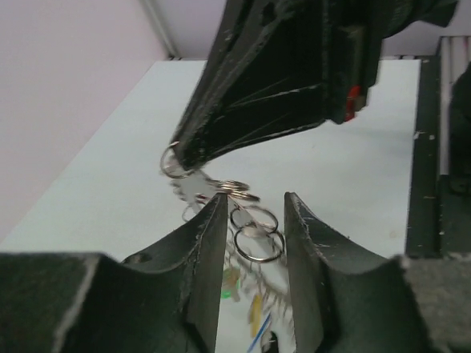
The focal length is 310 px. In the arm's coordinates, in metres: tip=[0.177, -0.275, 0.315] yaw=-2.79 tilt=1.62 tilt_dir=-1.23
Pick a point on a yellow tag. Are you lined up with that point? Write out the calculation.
Yellow tag: pixel (255, 312)
Going straight down, the gripper lands at: (321, 345)
Gap right in the image: about -0.081 m
Gap up in the image: about 0.043 m
Image right, in the arm's axes = (cos(yaw), sin(yaw)) = (cos(-2.79), sin(-2.79)) = (-0.939, -0.344)
Image up, in the arm's axes = (-sin(yaw), cos(yaw)) = (0.344, -0.939)
Move = gap right * image right + gap up * image up = -0.081 * (-0.939, -0.344) + 0.043 * (0.344, -0.939) = (0.091, -0.013) m
New position = tip + move = (0.177, -0.275) + (0.091, -0.013) = (0.268, -0.288) m
Distance to move = sqrt(0.091^2 + (-0.013)^2) = 0.092 m
Lined up (within 0.02 m)? 0.092 >= 0.02, so no
